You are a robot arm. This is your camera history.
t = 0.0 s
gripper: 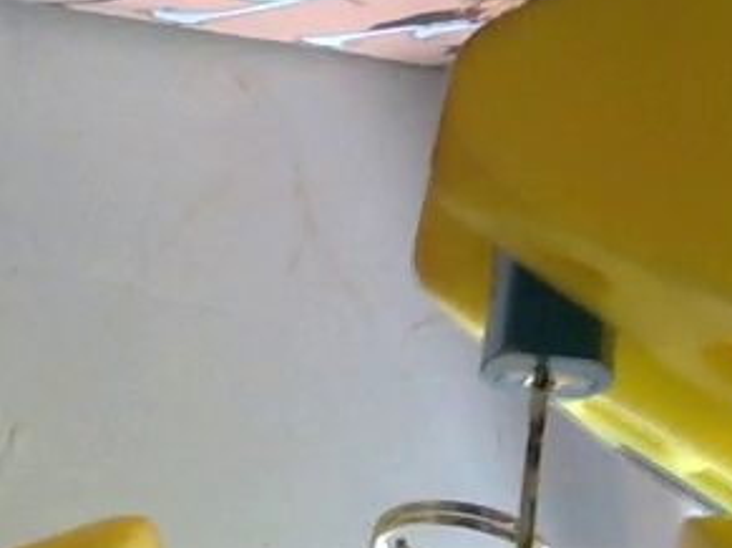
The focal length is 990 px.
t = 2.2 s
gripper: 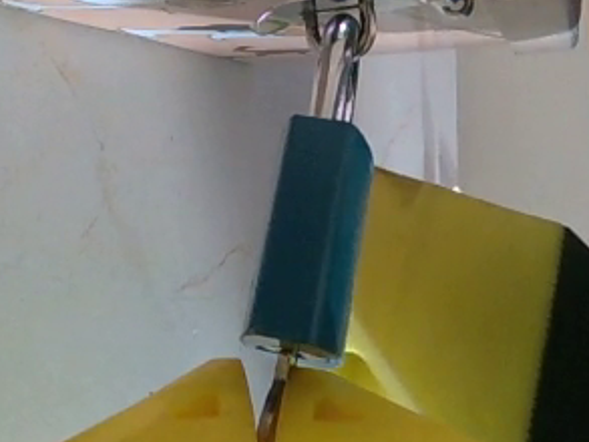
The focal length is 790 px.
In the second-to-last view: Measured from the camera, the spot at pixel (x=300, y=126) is 0.16 metres away.
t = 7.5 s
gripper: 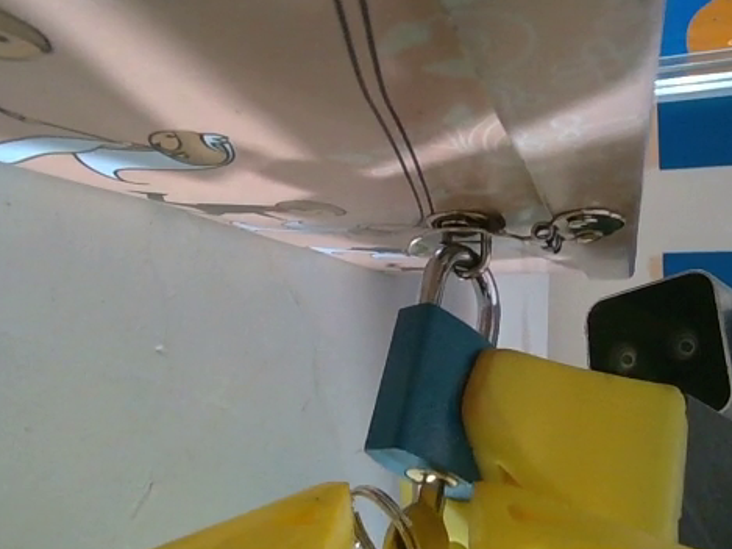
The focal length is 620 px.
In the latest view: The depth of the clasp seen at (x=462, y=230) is 0.11 metres.
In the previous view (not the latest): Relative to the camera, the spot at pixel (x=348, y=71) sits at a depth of 0.11 metres.
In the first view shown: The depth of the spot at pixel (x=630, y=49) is 0.07 metres.
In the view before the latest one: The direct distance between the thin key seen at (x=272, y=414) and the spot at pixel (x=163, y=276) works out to 0.10 metres.
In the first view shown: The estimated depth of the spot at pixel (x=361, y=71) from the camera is 0.18 metres.
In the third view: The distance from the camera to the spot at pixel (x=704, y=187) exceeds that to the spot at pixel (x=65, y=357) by 0.63 metres.
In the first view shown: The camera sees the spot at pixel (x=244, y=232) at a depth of 0.15 metres.
